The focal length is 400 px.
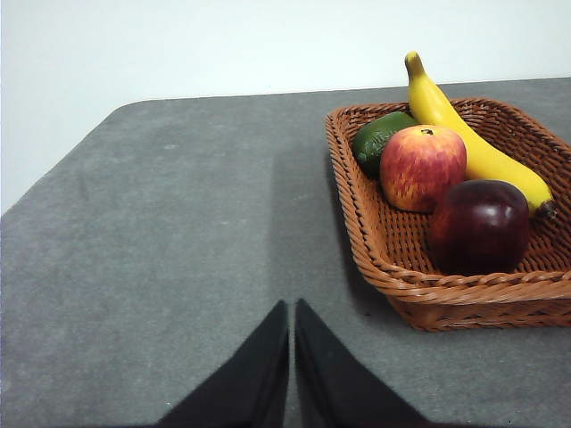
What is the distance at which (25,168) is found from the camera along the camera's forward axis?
759 millimetres

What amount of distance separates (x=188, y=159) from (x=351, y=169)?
0.249 meters

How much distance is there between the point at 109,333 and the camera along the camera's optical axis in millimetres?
268

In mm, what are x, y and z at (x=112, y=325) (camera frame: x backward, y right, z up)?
(-275, -121, -75)

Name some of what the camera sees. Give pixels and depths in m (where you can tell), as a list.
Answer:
- plum (480, 225): 0.252 m
- brown wicker basket (357, 223): 0.256 m
- small green fruit (378, 138): 0.380 m
- yellow banana (463, 135)
- red-orange fruit (423, 168): 0.317 m

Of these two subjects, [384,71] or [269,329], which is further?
[384,71]

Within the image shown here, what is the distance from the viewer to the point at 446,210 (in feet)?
0.887

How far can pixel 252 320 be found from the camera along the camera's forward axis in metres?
0.272

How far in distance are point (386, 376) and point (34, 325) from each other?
234 mm

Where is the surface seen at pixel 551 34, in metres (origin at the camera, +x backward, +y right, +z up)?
(-0.674, 0.432, 0.301)

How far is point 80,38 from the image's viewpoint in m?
0.643

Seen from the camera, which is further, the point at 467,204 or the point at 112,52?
the point at 112,52

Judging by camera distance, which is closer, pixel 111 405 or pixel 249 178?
pixel 111 405

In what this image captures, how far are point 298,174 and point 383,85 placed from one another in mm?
351

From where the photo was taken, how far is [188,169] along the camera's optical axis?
1.542ft

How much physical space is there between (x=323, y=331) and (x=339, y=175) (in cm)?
22.5

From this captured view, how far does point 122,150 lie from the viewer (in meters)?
0.525

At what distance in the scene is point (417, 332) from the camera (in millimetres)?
259
